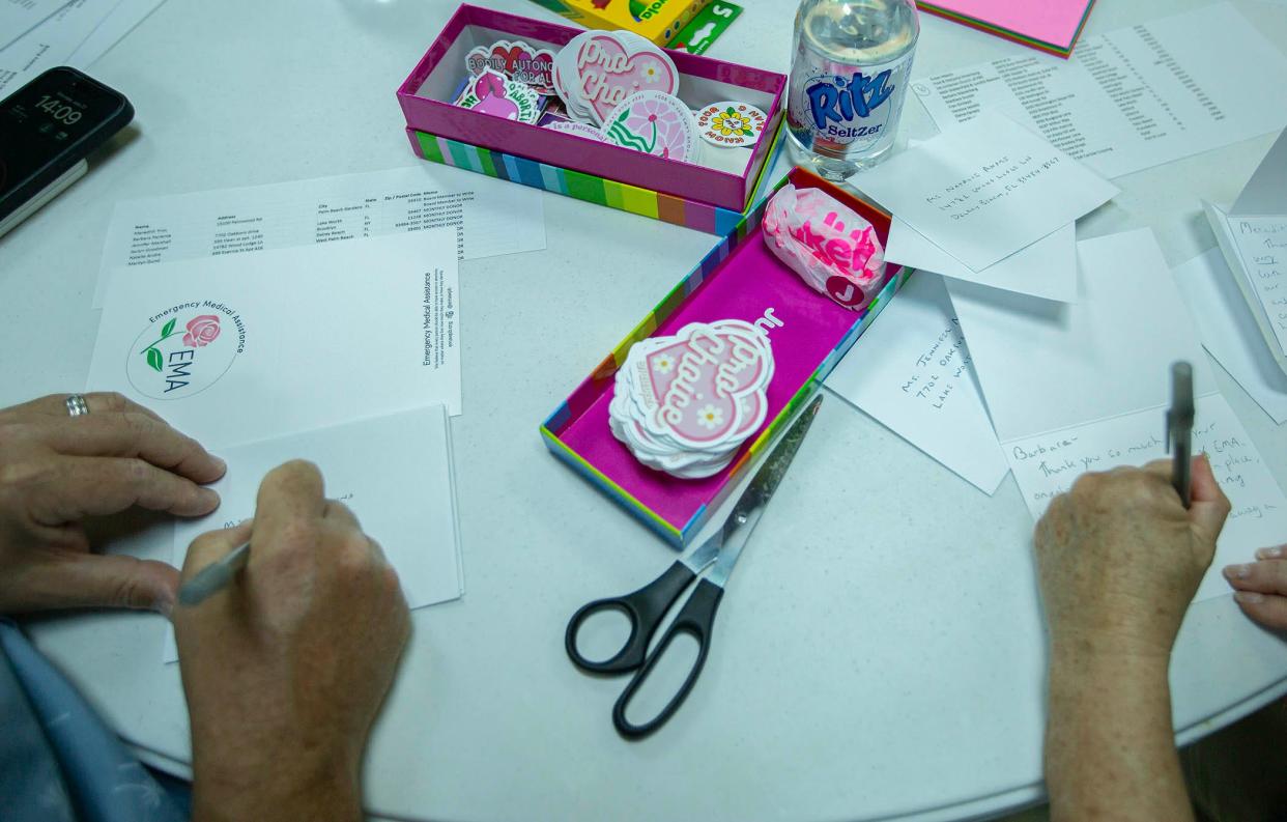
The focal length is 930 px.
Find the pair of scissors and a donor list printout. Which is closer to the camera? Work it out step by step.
Pair of scissors: pixel (675, 585), depth: about 44.1 cm
Donor list printout: pixel (325, 217), depth: about 58.9 cm
Compare the depths: 44.1 < 58.9
Closer to the camera: pair of scissors
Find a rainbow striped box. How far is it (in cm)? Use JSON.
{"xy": [716, 301], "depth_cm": 53.1}
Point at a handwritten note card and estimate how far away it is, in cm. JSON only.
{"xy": [371, 487], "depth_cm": 48.3}
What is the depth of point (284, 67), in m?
0.669
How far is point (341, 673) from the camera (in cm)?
41.1
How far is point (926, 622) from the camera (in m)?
0.439
